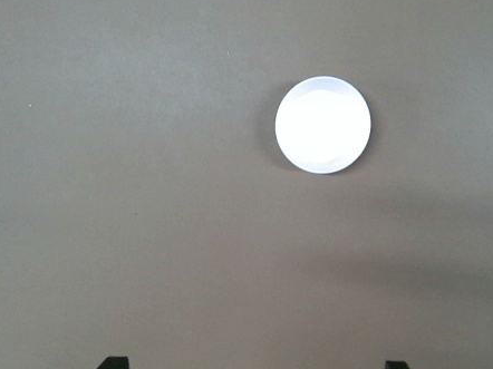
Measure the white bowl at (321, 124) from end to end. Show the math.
Physical span ≈ 12.4 cm
Edge pixels: (322, 76), (322, 173)
Span in the image = 173 - 76 = 97 px
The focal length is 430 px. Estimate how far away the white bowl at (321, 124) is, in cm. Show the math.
Distance = focal length * physical span / span in the image = 430 * 12.4 / 97 = 55.0 cm
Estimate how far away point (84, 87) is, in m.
0.589
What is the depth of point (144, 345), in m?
0.663
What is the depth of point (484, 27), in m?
0.553
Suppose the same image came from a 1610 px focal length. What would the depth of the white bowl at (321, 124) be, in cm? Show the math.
Distance = focal length * physical span / span in the image = 1610 * 12.4 / 97 = 205.8 cm
